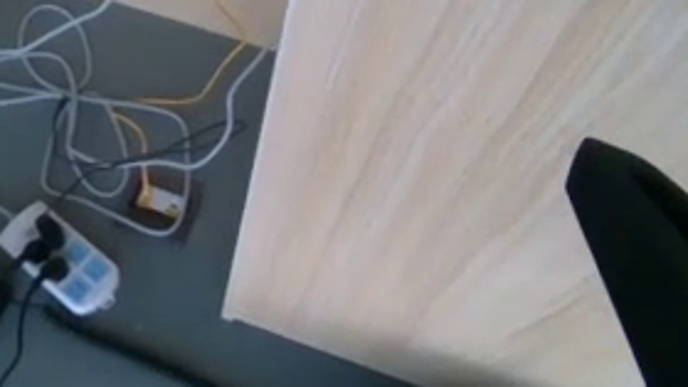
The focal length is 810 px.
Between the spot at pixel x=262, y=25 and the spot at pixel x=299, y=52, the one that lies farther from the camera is the spot at pixel x=262, y=25.
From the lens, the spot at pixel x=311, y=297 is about 34.5 inches away.
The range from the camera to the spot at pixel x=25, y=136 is 42.0 inches.
